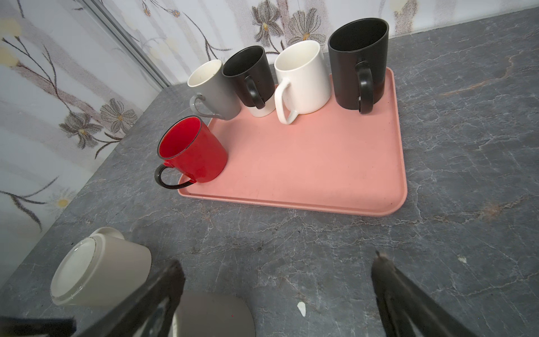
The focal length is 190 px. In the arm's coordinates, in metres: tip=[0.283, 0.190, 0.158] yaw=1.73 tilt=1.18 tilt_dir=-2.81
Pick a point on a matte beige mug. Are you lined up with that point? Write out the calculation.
Matte beige mug: pixel (98, 268)
Spot straight below the gripper: (329, 299)
Error right in the picture ≈ -0.277 m
Error up in the picture ≈ 0.037 m
Picture right, in the arm's axes = (cos(yaw), sin(yaw)) = (cos(1.73), sin(1.73)) = (-0.159, 0.987)
Picture up, in the arm's axes = (-sin(yaw), cos(yaw)) = (-0.987, -0.159)
Move = error right × picture right + error up × picture up = -0.277 × (-0.159, 0.987) + 0.037 × (-0.987, -0.159) = (0.008, -0.279) m
Target = tip + move = (0.283, 0.190) + (0.008, -0.279) = (0.291, -0.089) m
Distance to move = √(0.008² + (-0.279)²) = 0.279 m
Lined up (within 0.02 m)? 0.279 ≥ 0.02, so no
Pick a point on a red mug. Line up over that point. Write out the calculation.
Red mug: pixel (193, 151)
Spot straight below the gripper: (329, 299)
Error right in the picture ≈ -0.164 m
Error up in the picture ≈ 0.183 m
Picture right, in the arm's axes = (cos(yaw), sin(yaw)) = (cos(1.73), sin(1.73)) = (-0.159, 0.987)
Picture up, in the arm's axes = (-sin(yaw), cos(yaw)) = (-0.987, -0.159)
Move = error right × picture right + error up × picture up = -0.164 × (-0.159, 0.987) + 0.183 × (-0.987, -0.159) = (-0.155, -0.191) m
Target = tip + move = (0.283, 0.190) + (-0.155, -0.191) = (0.128, -0.001) m
Distance to move = √((-0.155)² + (-0.191)²) = 0.246 m
Lined up before the move (within 0.02 m)? 0.246 ≥ 0.02, so no
